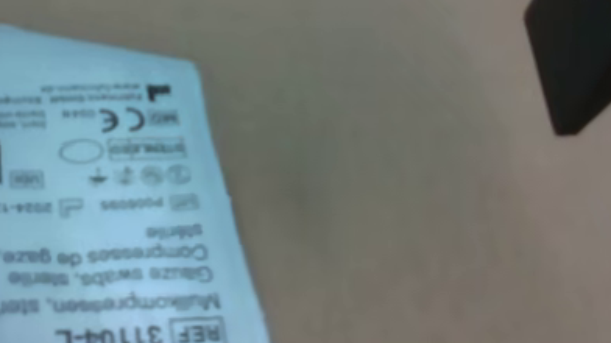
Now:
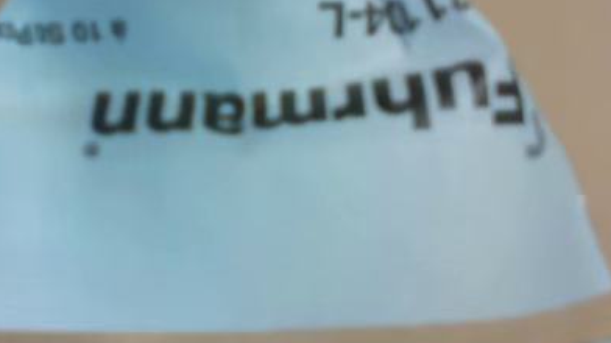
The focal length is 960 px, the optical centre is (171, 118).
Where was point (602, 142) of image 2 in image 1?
[543, 178]
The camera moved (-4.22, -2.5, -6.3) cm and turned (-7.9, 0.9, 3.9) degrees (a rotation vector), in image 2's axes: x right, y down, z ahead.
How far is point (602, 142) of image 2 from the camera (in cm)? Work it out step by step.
Match in image 1: (543, 178)
Lens distortion: small
Without the rotation = (543, 178) rotated by (7.9, -0.9, -3.9) degrees = (525, 21)
Disparity in y = 21 − 142 = -121 px
Pixels from centre = 21 − 118 = -97 px
Depth = (focal length × move down − pixels from centre × move ahead) ÷ disparity = (960 × (-2.5) − (-97) × (-6.3)) ÷ (-121) = (-2400 − 611.1) ÷ (-121) = -3011.1 ÷ (-121) = 24.9 cm
